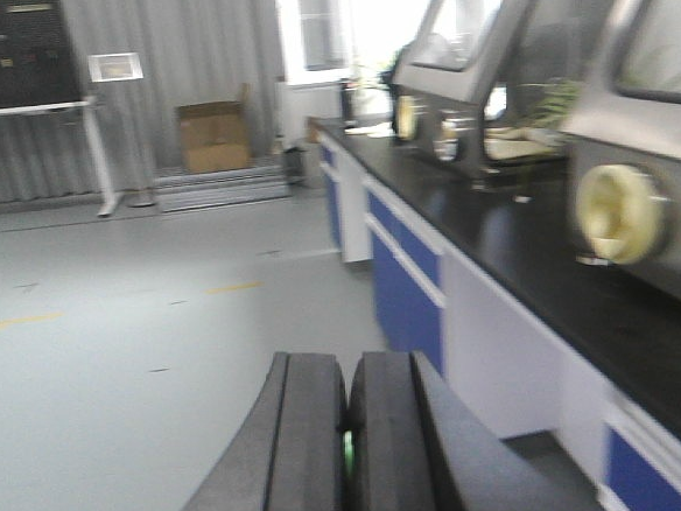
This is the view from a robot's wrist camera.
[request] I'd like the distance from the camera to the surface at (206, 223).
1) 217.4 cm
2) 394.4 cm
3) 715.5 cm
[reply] 2)
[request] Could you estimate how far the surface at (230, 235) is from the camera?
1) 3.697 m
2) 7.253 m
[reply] 1)
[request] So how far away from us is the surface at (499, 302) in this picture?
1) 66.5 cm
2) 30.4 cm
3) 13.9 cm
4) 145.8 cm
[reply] 4)
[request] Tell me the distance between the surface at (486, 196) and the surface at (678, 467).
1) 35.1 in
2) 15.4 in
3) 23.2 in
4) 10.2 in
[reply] 1)
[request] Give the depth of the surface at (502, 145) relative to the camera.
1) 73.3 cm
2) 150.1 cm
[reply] 2)
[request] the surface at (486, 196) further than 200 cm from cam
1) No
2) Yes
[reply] 1)
